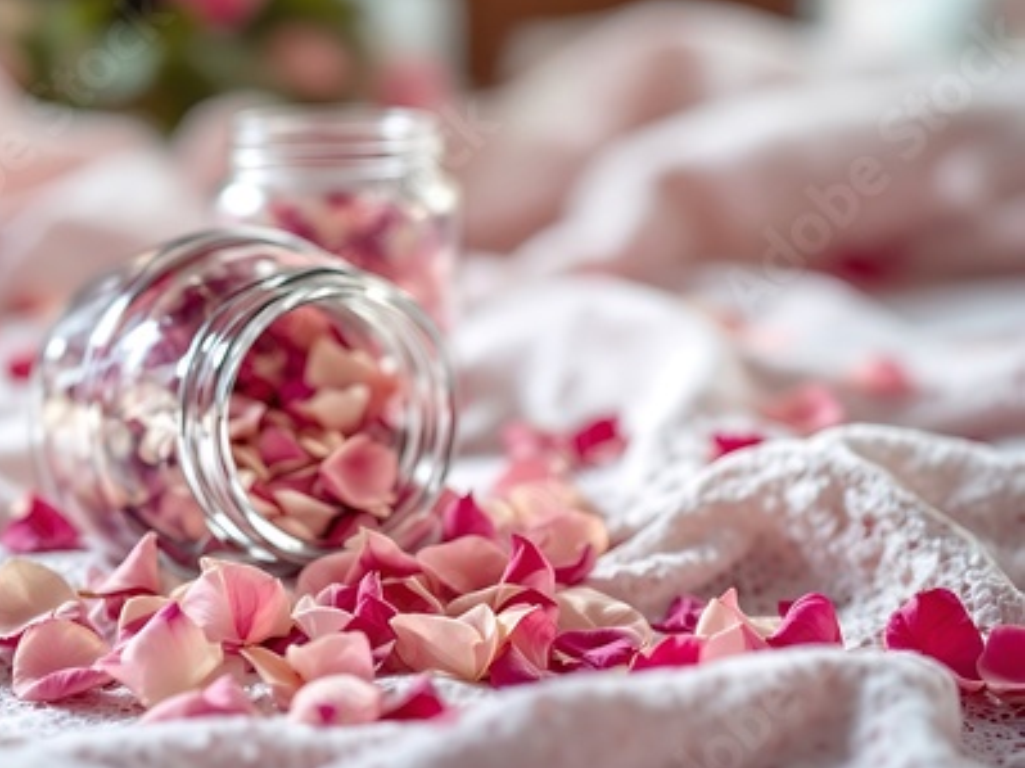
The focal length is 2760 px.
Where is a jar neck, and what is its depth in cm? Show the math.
Pixel: (224, 373)
Endpoints: (183, 463), (438, 337)
Apparent size = √((438 − 183)² + (463 − 337)²) = 284 px
True size ≈ 6.0 cm
Depth = focal length × true size / apparent size = 2760 × 6.0 / 284 = 58.3 cm
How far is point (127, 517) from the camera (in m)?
0.598
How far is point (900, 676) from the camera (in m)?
0.492
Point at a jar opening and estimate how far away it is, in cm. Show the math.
Pixel: (322, 425)
Endpoints: (258, 545), (384, 283)
Apparent size = √((384 − 258)² + (545 − 283)²) = 291 px
True size ≈ 6.3 cm
Depth = focal length × true size / apparent size = 2760 × 6.3 / 291 = 59.8 cm
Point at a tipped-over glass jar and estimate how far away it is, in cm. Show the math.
Pixel: (245, 401)
Endpoints: (34, 396), (450, 407)
Apparent size = √((450 − 34)² + (407 − 396)²) = 416 px
True size ≈ 9.0 cm
Depth = focal length × true size / apparent size = 2760 × 9.0 / 416 = 59.7 cm
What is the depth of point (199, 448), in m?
0.571
